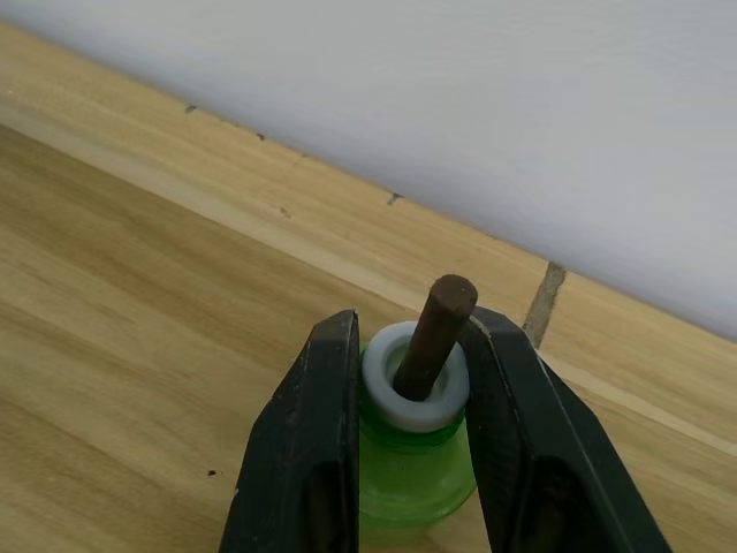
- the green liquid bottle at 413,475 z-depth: 0.090m.
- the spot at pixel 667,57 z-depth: 0.143m.
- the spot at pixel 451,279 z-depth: 0.072m.
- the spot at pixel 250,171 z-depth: 0.187m.
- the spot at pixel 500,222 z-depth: 0.209m.
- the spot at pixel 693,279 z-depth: 0.193m.
